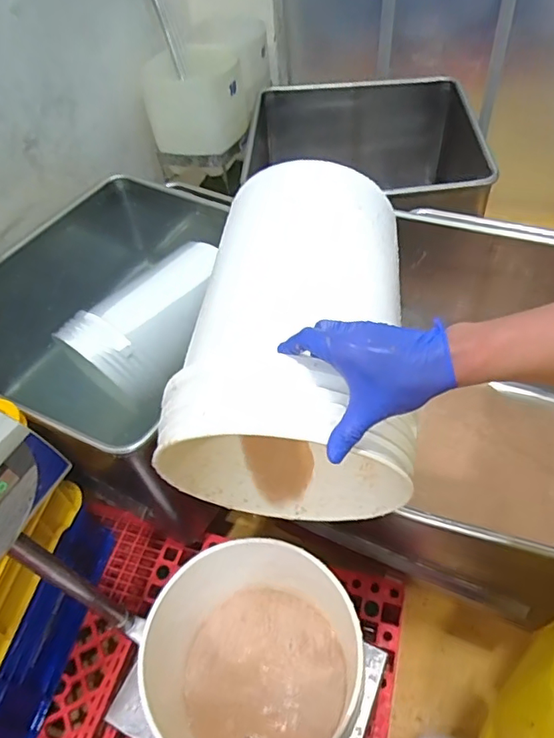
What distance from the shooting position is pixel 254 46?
1629 millimetres

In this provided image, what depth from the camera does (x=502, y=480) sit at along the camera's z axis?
127.2 centimetres

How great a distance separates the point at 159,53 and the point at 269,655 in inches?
60.60

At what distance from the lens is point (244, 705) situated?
0.805 m

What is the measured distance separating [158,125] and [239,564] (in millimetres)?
1323

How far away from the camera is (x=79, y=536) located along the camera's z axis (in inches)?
43.59

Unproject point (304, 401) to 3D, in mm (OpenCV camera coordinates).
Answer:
(26, 31, 490)

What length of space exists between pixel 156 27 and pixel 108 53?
8.32 inches

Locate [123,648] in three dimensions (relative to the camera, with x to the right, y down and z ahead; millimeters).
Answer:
(-343, 626, 1165)

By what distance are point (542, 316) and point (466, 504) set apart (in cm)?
100.9

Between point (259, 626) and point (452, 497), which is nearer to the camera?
point (259, 626)

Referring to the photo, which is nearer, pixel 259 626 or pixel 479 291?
pixel 259 626

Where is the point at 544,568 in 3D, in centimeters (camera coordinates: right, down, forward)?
(39.0, 29.1, 75.5)

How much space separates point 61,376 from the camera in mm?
1154

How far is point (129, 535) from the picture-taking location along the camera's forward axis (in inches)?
50.79

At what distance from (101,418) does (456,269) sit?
891 mm

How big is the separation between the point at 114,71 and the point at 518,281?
3.910 feet

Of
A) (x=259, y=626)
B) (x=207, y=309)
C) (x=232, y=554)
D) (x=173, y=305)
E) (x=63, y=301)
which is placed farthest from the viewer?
(x=63, y=301)

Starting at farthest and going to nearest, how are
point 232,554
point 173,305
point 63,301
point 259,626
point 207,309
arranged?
1. point 63,301
2. point 173,305
3. point 259,626
4. point 232,554
5. point 207,309

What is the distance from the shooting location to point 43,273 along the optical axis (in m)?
1.242

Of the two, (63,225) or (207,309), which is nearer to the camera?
(207,309)

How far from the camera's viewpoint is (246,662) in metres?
0.843

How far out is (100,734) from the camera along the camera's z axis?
1.049 metres
